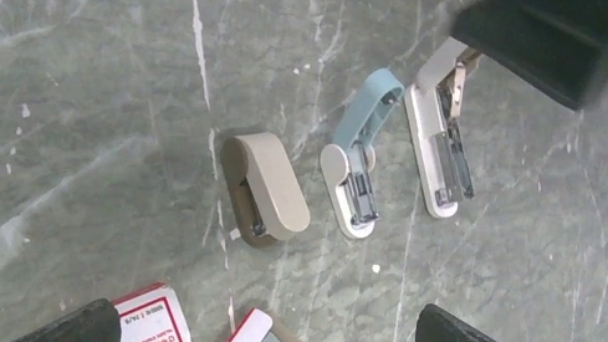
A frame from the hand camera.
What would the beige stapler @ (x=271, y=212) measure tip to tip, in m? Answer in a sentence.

The actual length of the beige stapler @ (x=271, y=212) is close to 0.061 m.

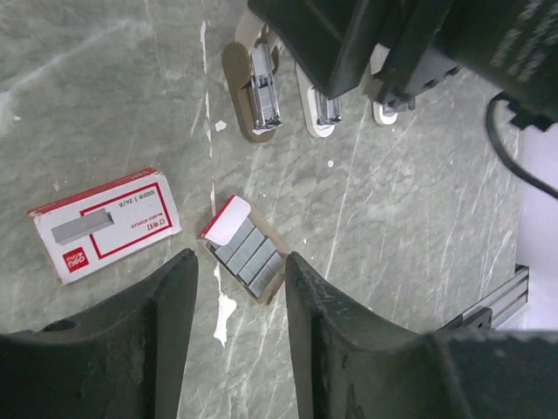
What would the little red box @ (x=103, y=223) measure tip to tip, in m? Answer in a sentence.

The actual length of the little red box @ (x=103, y=223) is close to 0.067 m.

